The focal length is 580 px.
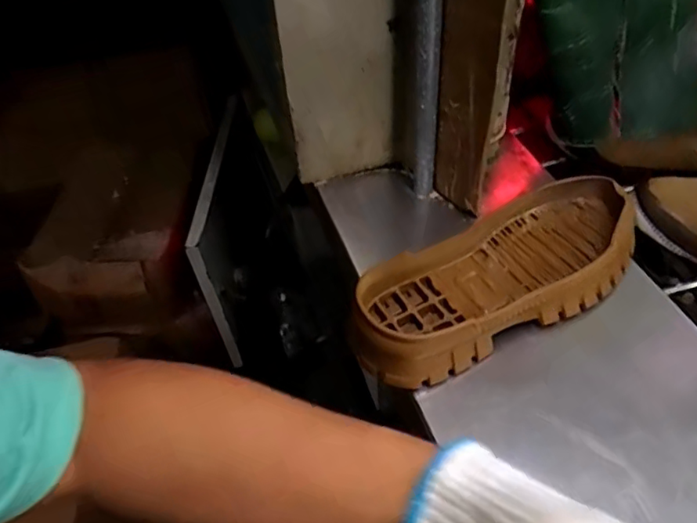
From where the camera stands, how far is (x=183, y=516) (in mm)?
306

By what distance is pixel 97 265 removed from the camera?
0.99 m

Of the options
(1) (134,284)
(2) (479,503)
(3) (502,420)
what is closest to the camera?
(2) (479,503)

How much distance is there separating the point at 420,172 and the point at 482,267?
12.8 centimetres

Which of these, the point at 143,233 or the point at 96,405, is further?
the point at 143,233

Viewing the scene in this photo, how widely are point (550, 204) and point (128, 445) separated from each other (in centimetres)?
43.1

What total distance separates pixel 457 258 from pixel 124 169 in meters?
1.18

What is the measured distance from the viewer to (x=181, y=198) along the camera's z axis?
102.1 cm

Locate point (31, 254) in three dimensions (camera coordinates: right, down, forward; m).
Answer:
(-0.561, -0.013, 1.026)

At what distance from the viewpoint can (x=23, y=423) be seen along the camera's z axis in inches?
10.79

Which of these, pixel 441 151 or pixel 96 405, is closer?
pixel 96 405

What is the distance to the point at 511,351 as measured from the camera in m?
0.46

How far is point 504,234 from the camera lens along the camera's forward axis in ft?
1.76

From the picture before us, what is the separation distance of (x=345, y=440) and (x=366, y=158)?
1.258ft

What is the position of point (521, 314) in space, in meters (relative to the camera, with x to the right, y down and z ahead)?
(0.133, 0.041, 0.446)

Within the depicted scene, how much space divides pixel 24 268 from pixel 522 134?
2.714 ft

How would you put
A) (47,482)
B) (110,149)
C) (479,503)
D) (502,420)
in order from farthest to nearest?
(110,149) → (502,420) → (47,482) → (479,503)

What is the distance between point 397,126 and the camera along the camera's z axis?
59.9 centimetres

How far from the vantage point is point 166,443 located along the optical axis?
11.82 inches

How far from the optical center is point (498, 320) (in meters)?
0.44

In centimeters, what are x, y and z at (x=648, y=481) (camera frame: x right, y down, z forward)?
(19.7, 14.5, 38.1)

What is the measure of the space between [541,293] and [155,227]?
755 millimetres

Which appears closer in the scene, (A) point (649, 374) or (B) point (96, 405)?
(B) point (96, 405)
